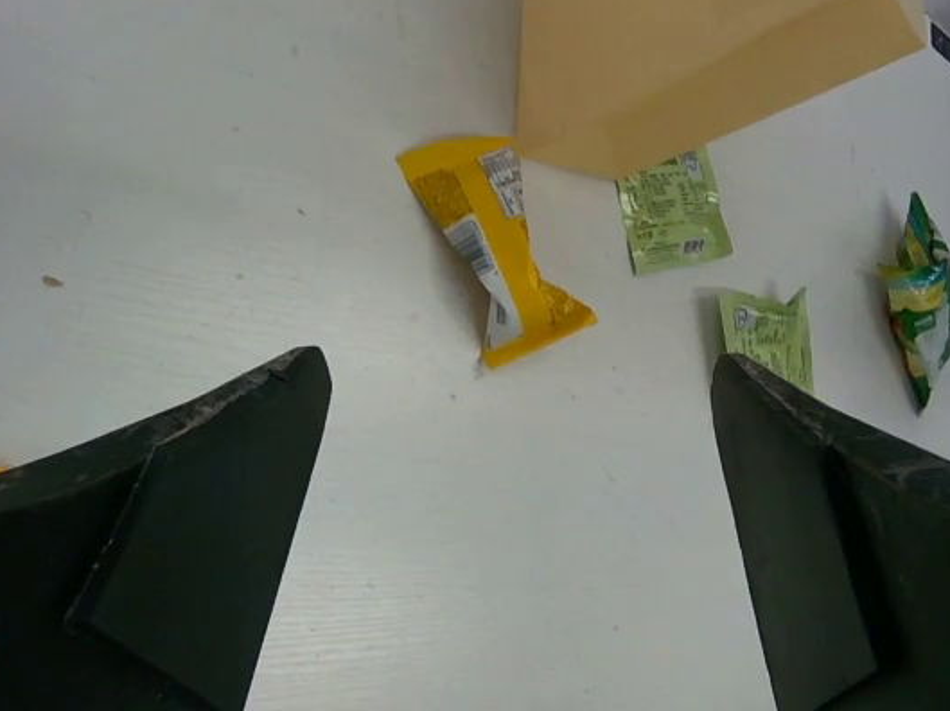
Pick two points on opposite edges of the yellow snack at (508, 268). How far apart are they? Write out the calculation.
Physical size ~ 12.3 cm
Opposite edges: (449, 141), (544, 346)
Apparent size = sqrt((544 - 449)**2 + (346 - 141)**2) = 226 px
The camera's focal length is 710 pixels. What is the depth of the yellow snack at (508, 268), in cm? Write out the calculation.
Distance from the camera = focal length * physical size / apparent size = 710 * 12.3 / 226 = 38.6 cm
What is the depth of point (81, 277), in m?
0.284
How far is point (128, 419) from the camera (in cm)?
28.7
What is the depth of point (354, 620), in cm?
32.8
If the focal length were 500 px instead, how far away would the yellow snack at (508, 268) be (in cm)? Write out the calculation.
Distance from the camera = focal length * physical size / apparent size = 500 * 12.3 / 226 = 27.2 cm
